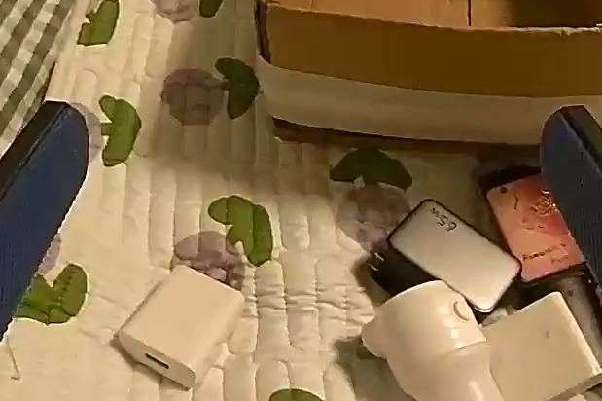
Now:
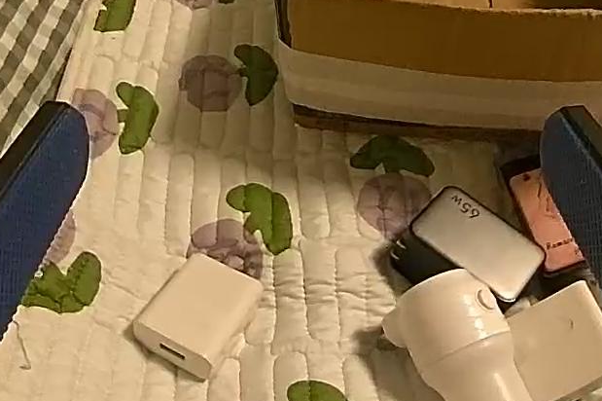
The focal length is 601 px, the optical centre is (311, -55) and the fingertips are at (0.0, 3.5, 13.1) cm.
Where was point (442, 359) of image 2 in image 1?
[420, 368]
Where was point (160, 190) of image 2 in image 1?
[144, 202]
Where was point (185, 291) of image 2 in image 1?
[168, 302]
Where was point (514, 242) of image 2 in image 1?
[491, 254]
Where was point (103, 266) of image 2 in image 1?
[89, 277]
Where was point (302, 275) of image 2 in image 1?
[283, 286]
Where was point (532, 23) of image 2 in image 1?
[507, 40]
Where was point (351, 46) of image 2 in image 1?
[329, 63]
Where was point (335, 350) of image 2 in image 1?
[315, 359]
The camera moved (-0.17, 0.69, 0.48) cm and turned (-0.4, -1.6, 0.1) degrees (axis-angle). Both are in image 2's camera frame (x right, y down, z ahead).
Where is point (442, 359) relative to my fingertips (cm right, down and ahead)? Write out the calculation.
In image 1: (420, 368)
Lens distortion: too large to triangulate
Depth ≈ 18.5 cm
Right of the camera ≈ 5.0 cm
Down from the camera ≈ 15.8 cm
From the fingertips = (right, down, depth) - fingertips = (5.0, 15.8, 18.5) - (0.0, 3.5, 13.1) = (5.0, 12.3, 5.4) cm
If I closed now, would that point be between the fingertips? no
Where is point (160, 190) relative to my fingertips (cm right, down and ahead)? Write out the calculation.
In image 1: (144, 202)
Lens distortion: too large to triangulate
Depth ≈ 29.3 cm
Right of the camera ≈ -8.0 cm
Down from the camera ≈ 13.0 cm
From the fingertips = (right, down, depth) - fingertips = (-8.0, 13.0, 29.3) - (0.0, 3.5, 13.1) = (-8.0, 9.5, 16.2) cm
If I closed now, would that point be between the fingertips? no
